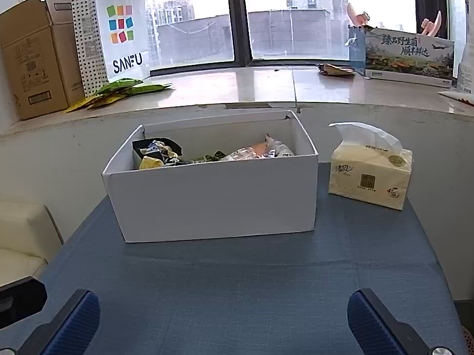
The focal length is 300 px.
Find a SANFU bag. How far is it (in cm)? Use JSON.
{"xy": [108, 8], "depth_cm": 76.9}
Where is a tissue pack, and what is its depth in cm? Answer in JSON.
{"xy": [371, 165], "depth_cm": 42.2}
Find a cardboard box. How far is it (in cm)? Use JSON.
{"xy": [216, 200], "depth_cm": 39.8}
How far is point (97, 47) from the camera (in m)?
0.791
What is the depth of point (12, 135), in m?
0.735
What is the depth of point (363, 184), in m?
0.445
